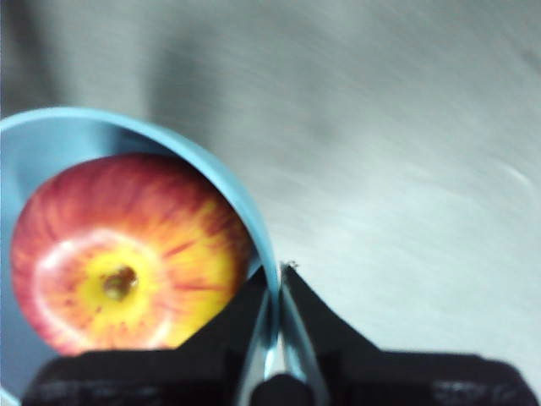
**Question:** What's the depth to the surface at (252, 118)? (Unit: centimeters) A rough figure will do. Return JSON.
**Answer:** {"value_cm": 21}

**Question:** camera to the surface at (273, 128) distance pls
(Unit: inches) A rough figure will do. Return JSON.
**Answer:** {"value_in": 8}

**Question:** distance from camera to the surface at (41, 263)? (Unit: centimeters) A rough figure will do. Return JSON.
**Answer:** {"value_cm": 12}

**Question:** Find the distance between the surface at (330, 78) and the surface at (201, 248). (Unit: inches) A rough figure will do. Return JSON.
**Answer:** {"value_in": 5}

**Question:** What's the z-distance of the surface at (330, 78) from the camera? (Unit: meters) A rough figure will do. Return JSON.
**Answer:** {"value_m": 0.19}

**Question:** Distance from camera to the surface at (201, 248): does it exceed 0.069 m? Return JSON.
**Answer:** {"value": true}

